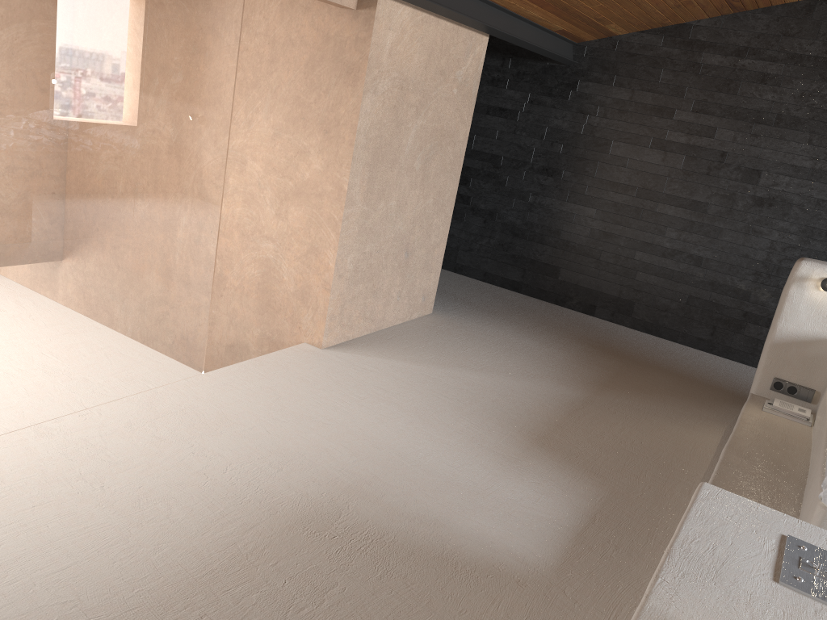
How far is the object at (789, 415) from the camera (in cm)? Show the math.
Edge pixels: (763, 405), (813, 421)
Physical size ≈ 31.8 cm
Size in the image = sqrt((813 - 763)^2 + (421 - 405)^2) = 52 px
Focal length ≈ 720 px
Depth = focal length * physical size / size in the image = 720 * 31.8 / 52 = 440.3 cm
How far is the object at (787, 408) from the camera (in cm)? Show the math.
Edge pixels: (772, 402), (810, 416)
Physical size ≈ 25.1 cm
Size in the image = sqrt((810 - 772)^2 + (416 - 402)^2) = 40 px
Depth = focal length * physical size / size in the image = 720 * 25.1 / 40 = 451.8 cm
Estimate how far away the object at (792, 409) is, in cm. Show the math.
Edge pixels: (773, 401), (811, 415)
Physical size ≈ 24.5 cm
Size in the image = sqrt((811 - 773)^2 + (415 - 401)^2) = 40 px
Depth = focal length * physical size / size in the image = 720 * 24.5 / 40 = 441.0 cm
